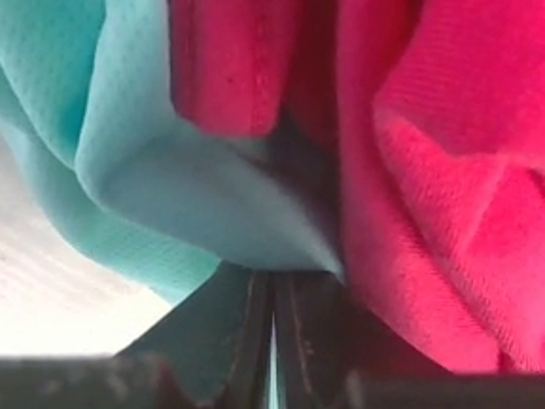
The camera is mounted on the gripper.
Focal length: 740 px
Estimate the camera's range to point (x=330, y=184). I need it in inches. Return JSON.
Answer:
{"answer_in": 4.9}
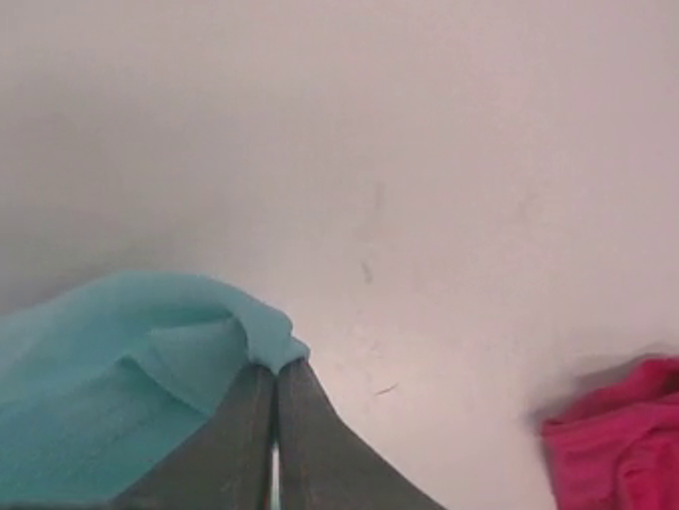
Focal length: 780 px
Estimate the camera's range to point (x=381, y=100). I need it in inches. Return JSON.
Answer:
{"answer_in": 18.1}
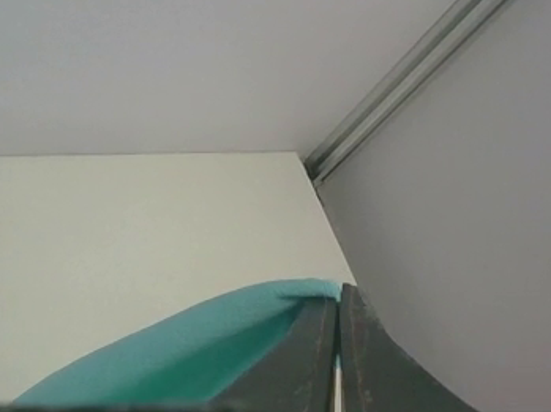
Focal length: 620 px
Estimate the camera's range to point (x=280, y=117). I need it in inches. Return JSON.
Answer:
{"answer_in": 26.6}
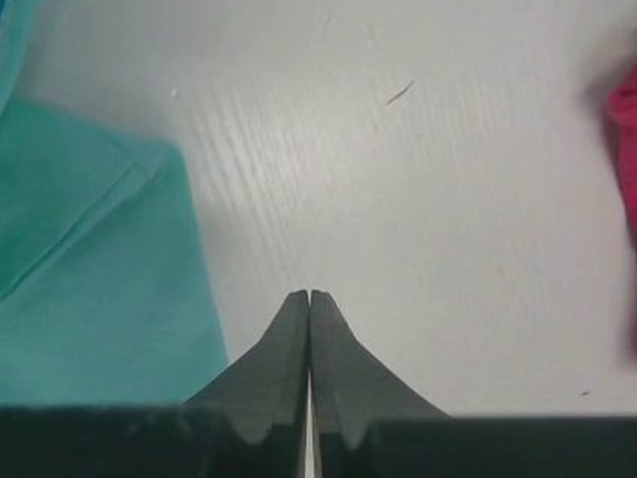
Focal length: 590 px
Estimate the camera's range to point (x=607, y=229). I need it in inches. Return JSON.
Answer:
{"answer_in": 10.7}
